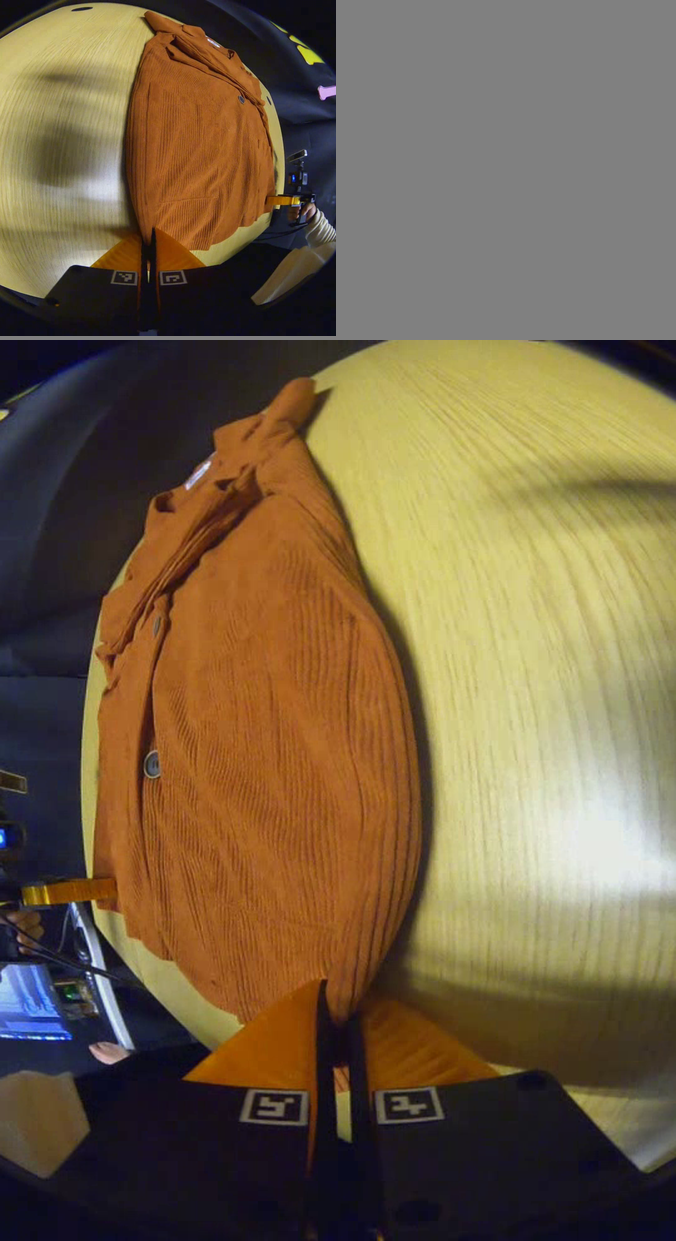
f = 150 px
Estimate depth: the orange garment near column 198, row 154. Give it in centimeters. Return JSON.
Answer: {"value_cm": 19.6}
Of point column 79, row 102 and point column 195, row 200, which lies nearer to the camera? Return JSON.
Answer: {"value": "point column 79, row 102"}
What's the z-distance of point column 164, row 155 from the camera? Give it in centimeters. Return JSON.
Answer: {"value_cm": 16.2}
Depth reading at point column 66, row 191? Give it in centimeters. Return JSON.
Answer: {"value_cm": 10.5}
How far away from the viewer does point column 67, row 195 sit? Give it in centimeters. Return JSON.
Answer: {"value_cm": 10.5}
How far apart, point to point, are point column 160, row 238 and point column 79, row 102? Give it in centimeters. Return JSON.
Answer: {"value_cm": 16.0}
